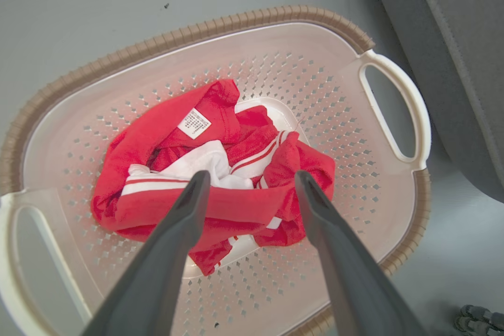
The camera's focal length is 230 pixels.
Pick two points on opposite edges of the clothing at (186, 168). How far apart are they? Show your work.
Actual size ~ 19.9 cm
Opposite edges: (131, 125), (284, 245)
Size in the image = sqrt((284 - 131)**2 + (245 - 125)**2) = 194 px
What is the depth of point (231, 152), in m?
0.250
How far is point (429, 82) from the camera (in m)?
0.337
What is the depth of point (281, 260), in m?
0.240
